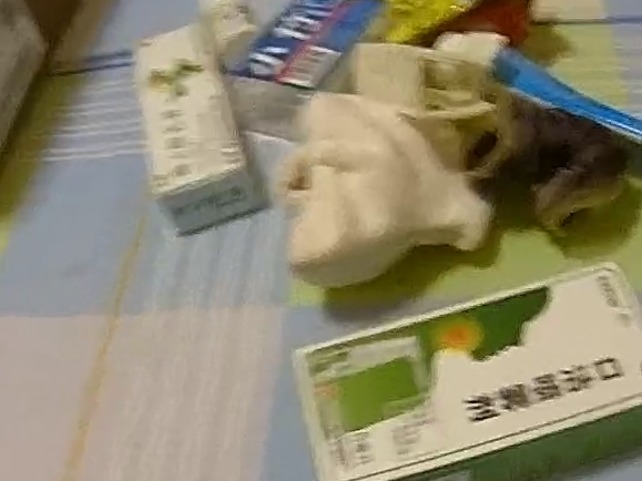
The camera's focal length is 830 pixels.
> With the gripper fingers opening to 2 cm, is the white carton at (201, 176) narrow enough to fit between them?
No
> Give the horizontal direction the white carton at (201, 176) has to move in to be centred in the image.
Right
